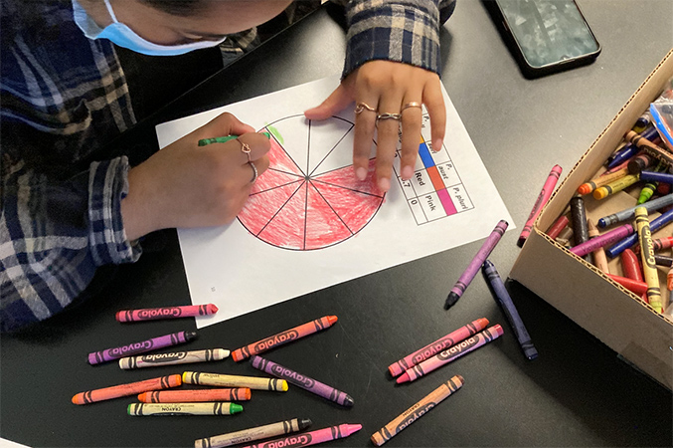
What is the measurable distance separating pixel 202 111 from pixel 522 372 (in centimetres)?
57

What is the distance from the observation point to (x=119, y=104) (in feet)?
2.39

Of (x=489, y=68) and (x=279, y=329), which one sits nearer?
(x=279, y=329)

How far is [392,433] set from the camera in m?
0.52

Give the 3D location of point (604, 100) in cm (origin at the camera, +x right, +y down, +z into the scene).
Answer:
(41, -19, 72)

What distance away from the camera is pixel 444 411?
0.54 m

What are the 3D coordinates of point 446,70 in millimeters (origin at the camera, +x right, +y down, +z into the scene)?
(174, -242, 749)

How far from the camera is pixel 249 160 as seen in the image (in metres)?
0.65

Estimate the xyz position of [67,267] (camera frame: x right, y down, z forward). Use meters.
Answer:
(-0.34, 0.05, 0.59)

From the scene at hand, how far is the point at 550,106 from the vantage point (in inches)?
28.3

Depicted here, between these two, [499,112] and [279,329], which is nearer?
[279,329]

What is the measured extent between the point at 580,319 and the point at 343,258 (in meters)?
0.29

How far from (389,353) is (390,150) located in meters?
0.27

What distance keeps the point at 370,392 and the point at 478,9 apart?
0.63 m

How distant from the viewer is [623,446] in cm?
51

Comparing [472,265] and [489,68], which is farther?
[489,68]

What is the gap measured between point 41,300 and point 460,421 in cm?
52

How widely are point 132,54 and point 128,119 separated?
0.33ft

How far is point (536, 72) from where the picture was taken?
0.73 meters

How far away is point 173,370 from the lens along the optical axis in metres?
0.57

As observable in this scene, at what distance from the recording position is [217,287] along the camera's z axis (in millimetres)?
603
